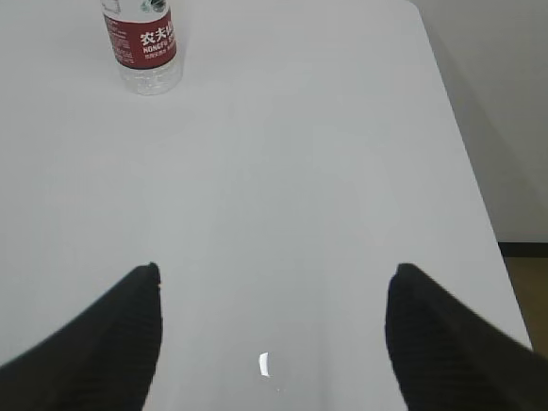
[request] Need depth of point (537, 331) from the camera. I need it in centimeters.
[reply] 108.2 cm
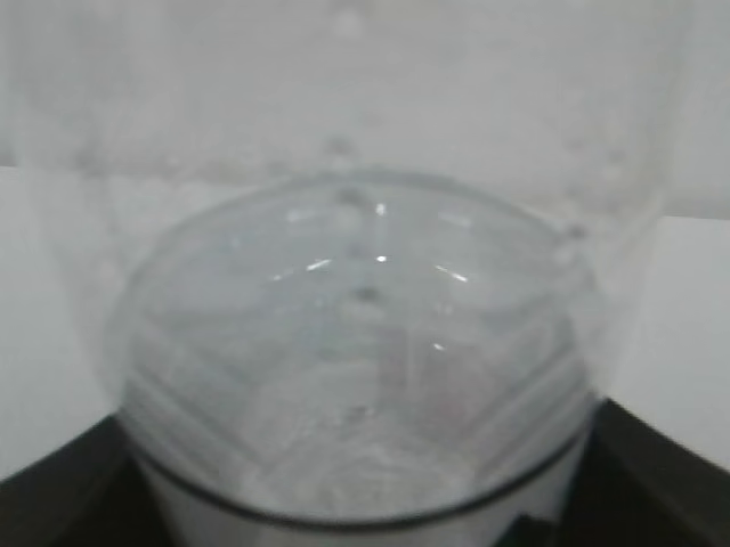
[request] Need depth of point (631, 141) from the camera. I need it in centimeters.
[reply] 30.9 cm
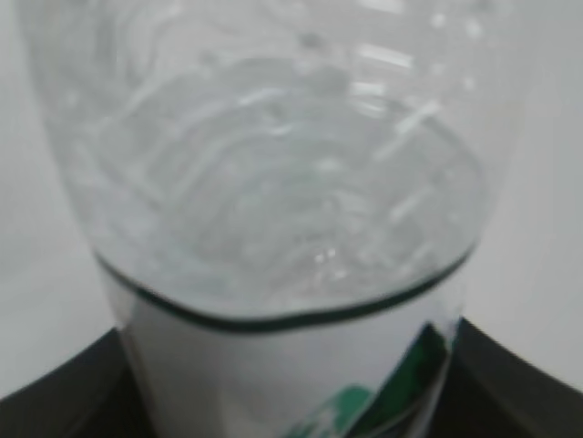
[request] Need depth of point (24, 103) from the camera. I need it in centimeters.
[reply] 32.0 cm
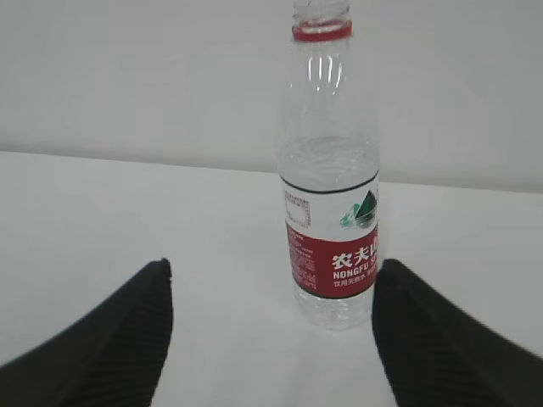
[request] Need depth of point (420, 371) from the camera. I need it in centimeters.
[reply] 8.9 cm
